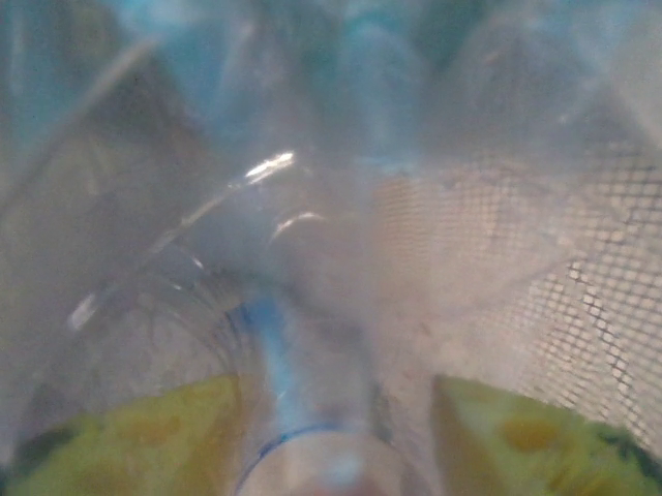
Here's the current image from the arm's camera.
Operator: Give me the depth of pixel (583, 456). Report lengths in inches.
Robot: The camera is 2.3 inches from pixel (583, 456).
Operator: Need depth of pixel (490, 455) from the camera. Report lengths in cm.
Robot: Depth: 6.1 centimeters.
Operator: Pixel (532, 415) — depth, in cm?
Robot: Around 7.2 centimeters.
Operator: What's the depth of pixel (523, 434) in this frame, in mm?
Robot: Its depth is about 70 millimeters.
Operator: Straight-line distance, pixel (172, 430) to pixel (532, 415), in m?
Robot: Around 0.064 meters.
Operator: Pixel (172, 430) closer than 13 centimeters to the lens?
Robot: yes
